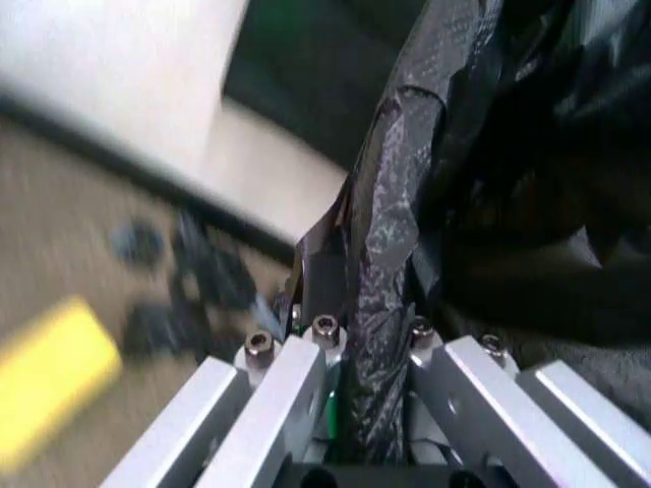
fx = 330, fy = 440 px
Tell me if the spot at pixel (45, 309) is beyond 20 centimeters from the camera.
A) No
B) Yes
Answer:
B)
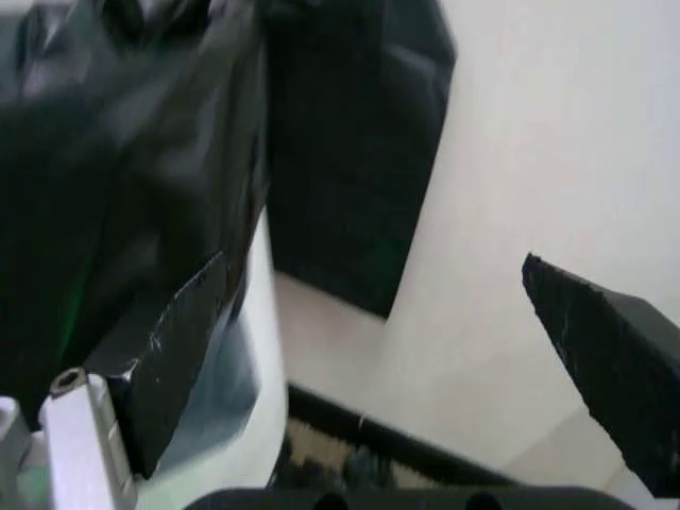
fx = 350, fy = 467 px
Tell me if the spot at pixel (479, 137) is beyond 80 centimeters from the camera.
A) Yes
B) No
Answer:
B)
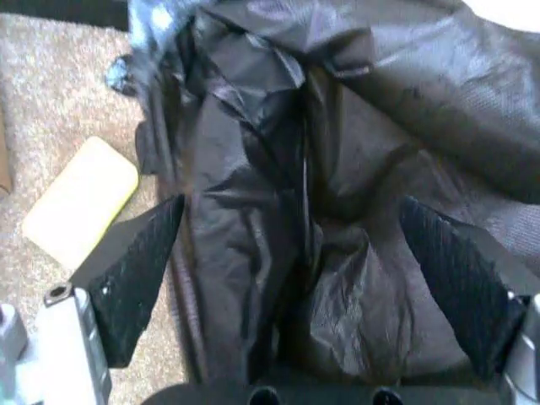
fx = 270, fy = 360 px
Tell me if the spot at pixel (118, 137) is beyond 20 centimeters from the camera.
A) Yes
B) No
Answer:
A)
